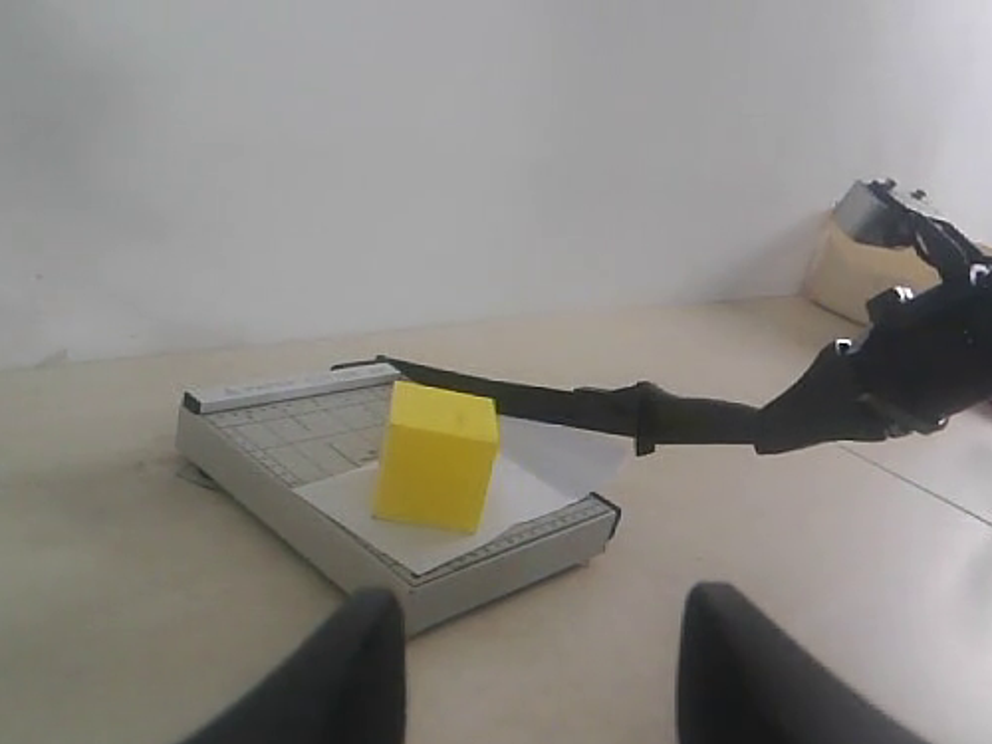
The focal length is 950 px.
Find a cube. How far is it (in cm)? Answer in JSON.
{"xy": [435, 455], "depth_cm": 52.1}
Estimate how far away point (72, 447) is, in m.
0.59
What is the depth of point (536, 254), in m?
1.00
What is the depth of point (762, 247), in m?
1.32
